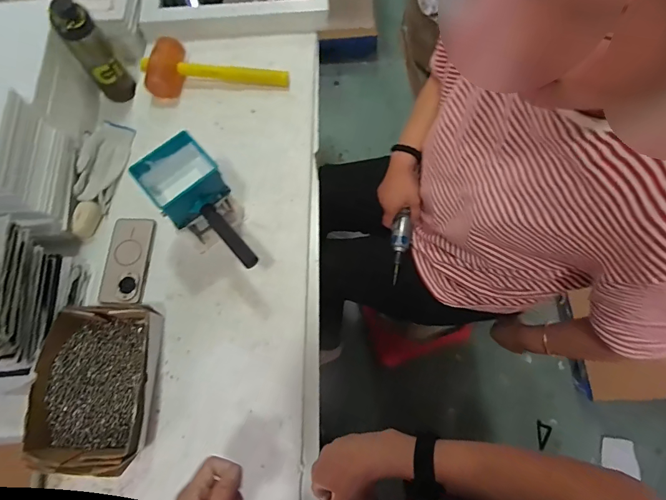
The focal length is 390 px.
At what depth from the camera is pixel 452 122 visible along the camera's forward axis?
23.42 inches

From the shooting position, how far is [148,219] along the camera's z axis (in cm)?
78.9

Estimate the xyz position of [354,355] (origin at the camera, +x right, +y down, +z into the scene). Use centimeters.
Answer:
(8.1, 40.1, 150.2)

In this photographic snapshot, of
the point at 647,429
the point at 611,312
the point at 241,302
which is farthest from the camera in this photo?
the point at 647,429

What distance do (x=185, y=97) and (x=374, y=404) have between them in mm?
1225

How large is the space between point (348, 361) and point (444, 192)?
1.00 metres

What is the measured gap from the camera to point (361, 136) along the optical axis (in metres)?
1.96

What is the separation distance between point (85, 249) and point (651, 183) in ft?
2.96

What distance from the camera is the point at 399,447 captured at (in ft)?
1.48

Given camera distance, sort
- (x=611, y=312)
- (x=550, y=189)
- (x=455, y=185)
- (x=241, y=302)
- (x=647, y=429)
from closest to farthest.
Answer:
1. (x=550, y=189)
2. (x=611, y=312)
3. (x=455, y=185)
4. (x=241, y=302)
5. (x=647, y=429)

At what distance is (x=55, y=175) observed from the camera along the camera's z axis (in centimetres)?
74.3

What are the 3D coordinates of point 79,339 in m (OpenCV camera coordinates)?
(-0.438, 0.154, 0.681)

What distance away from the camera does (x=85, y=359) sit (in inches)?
25.72

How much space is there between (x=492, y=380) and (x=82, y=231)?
4.630 ft

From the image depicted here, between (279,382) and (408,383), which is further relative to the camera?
(408,383)

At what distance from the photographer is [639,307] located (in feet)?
1.62

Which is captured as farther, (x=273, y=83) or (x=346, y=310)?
(x=346, y=310)

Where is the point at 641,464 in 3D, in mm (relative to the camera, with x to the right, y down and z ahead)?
(1092, 758, 1394)

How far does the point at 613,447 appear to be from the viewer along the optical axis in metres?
1.38

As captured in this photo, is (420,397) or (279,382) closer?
(279,382)

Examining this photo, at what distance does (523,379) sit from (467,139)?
4.053 ft

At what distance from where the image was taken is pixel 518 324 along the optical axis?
0.80m

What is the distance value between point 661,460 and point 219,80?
185.3 cm
